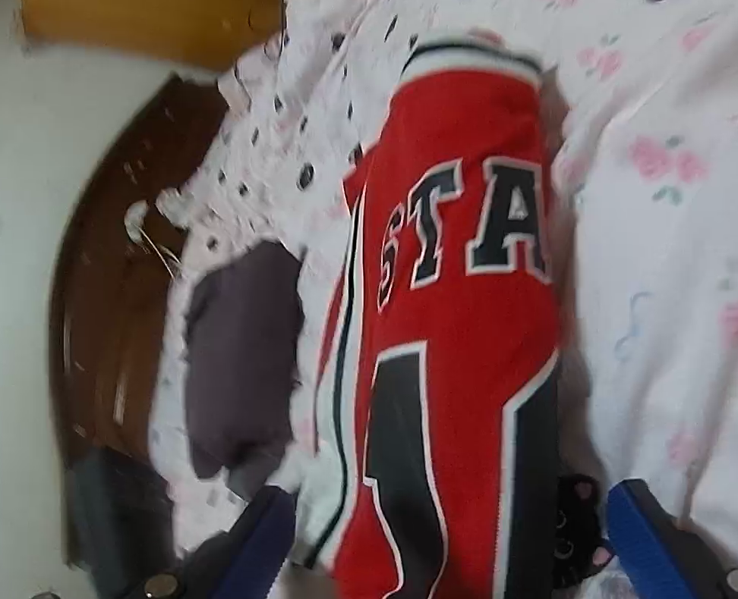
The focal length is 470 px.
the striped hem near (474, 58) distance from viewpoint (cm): 14.3
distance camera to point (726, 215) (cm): 7.5
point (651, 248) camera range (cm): 9.2
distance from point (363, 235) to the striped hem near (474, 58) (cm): 8.0
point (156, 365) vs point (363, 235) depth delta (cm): 114.3
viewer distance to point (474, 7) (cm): 22.2
